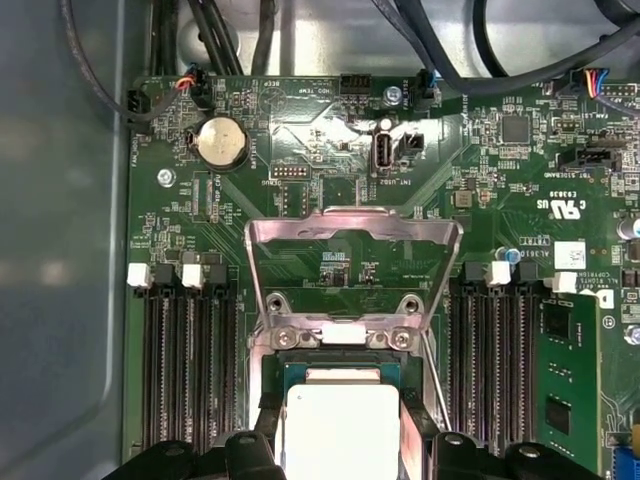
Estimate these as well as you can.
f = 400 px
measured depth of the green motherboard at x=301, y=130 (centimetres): 16.6
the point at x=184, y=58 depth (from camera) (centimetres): 18.5
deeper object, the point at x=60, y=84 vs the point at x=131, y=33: point at x=131, y=33
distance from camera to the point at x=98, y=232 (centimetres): 14.9
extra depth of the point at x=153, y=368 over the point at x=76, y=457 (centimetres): 2.4
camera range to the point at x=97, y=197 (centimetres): 14.8
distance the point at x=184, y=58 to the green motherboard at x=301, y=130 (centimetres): 7.1
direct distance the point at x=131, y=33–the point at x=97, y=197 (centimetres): 7.6
